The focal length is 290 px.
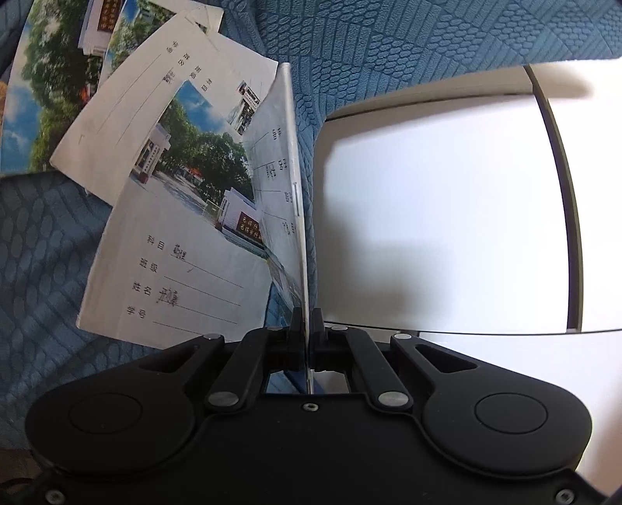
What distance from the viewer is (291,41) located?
0.862 feet

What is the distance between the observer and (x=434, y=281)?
1.187 feet

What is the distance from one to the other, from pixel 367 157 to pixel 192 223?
0.343 meters

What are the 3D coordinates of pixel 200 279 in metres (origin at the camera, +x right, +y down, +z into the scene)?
(-0.083, 0.027, 0.214)

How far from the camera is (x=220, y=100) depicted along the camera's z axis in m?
0.230

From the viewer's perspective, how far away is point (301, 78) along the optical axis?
0.316 metres

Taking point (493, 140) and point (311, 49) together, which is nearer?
point (311, 49)

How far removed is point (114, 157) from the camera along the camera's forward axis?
0.495 feet

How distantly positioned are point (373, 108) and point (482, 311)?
1.240ft

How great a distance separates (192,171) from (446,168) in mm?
348

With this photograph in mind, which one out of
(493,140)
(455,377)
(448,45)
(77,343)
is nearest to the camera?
(455,377)

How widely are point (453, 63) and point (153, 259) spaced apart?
1.217 ft

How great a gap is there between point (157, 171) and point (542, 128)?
0.490 meters

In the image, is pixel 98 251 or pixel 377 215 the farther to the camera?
pixel 377 215

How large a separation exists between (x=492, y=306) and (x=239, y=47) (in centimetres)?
42.4

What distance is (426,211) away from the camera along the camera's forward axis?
392 mm

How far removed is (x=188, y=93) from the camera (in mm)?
200

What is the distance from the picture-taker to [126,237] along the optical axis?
161 mm

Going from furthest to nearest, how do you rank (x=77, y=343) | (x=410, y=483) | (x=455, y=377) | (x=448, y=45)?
(x=448, y=45) → (x=77, y=343) → (x=455, y=377) → (x=410, y=483)

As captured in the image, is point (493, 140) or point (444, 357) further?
point (493, 140)

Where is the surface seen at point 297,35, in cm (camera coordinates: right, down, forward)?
(-1.1, -22.6, 25.4)

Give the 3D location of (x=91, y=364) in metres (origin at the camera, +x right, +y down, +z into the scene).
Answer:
(-0.135, 0.075, 0.133)

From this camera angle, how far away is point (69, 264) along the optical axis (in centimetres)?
12.9
